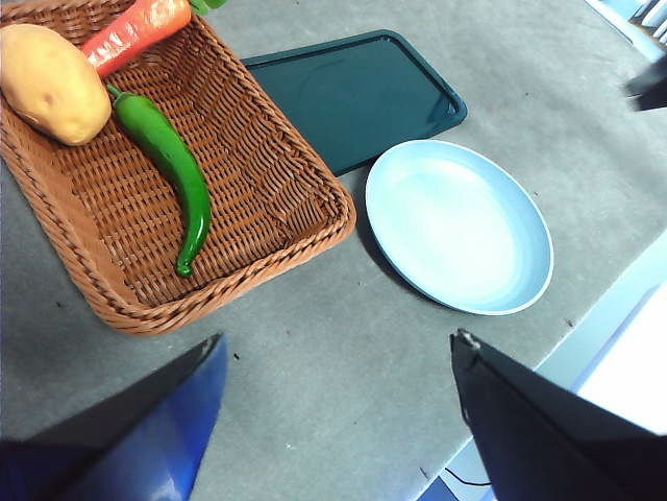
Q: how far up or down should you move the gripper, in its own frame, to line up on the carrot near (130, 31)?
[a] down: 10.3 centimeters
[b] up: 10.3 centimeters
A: [b]
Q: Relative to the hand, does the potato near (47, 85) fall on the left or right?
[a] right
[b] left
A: [b]
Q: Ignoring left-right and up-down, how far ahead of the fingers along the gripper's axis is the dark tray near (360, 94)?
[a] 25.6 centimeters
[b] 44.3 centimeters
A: [b]
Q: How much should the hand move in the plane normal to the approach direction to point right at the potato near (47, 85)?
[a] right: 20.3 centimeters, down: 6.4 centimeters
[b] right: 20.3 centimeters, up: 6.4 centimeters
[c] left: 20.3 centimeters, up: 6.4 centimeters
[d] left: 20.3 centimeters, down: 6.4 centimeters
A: [c]
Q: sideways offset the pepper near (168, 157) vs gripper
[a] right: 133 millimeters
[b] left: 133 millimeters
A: [b]
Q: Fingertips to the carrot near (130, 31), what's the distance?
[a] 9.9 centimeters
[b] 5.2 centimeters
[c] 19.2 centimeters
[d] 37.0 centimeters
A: [d]
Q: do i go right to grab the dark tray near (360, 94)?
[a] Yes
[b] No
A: [a]
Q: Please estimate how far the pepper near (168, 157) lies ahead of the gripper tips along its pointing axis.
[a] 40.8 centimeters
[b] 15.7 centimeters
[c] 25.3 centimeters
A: [c]
